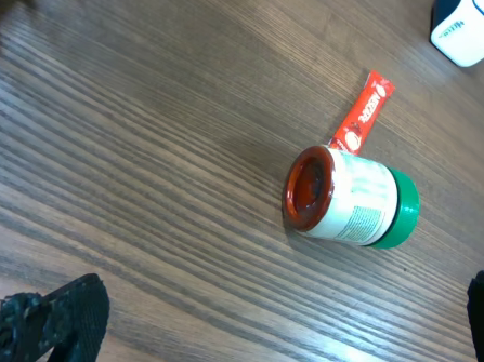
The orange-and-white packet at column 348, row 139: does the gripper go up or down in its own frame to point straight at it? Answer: down
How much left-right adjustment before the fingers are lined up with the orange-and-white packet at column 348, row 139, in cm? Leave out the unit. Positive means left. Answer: -5.3
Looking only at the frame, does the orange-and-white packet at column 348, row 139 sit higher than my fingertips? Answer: yes
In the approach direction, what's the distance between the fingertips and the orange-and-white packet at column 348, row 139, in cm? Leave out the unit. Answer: 23.1
